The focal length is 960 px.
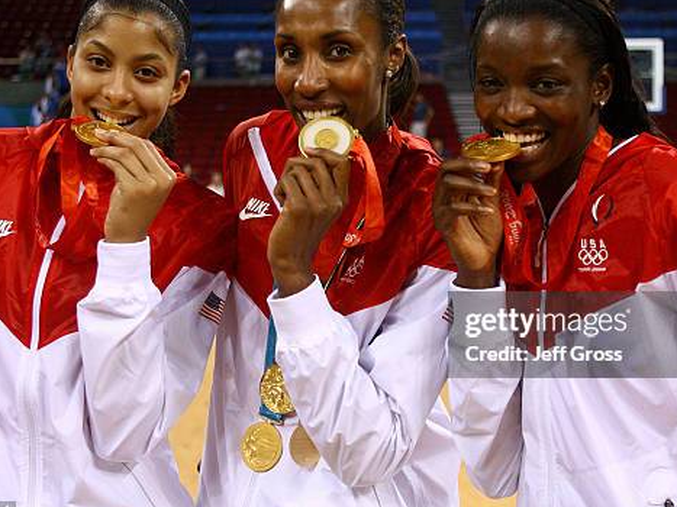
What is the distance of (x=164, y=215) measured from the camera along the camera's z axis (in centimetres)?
168

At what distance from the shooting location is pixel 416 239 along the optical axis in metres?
1.67

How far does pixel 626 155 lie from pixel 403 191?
40cm

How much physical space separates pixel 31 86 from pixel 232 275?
13.4 m

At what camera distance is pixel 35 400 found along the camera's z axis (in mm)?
1522

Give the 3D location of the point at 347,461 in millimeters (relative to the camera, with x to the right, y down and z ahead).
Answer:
(14, 325, 1504)

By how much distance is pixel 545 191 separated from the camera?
5.26ft

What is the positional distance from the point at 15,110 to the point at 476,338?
13577 mm

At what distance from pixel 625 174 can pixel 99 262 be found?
2.70 ft

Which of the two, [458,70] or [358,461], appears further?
[458,70]

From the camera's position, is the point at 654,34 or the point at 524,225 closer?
the point at 524,225

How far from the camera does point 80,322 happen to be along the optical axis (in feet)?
4.87

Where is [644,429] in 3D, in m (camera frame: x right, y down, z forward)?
(0.46, 0.26, 1.42)

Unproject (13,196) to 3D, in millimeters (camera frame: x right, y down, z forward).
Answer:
(-554, -98, 1654)

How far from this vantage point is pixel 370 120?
1677 millimetres

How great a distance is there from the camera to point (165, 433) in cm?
160

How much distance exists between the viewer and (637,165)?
1463mm

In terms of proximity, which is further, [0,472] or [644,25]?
[644,25]

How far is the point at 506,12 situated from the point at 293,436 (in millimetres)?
779

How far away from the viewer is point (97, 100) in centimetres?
166

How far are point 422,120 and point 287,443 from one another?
1086cm
